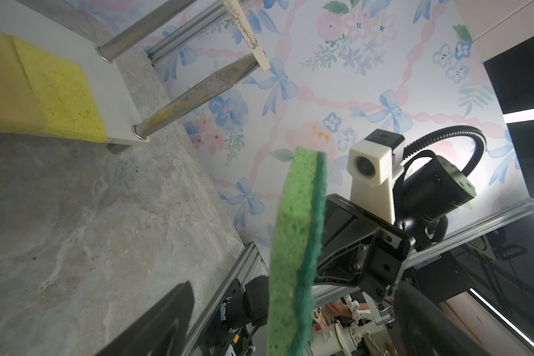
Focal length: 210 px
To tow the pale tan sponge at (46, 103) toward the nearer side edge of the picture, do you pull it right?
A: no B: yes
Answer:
A: no
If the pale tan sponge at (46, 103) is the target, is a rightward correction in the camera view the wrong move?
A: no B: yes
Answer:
B: yes
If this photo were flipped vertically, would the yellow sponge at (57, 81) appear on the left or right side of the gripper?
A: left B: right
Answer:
A: left
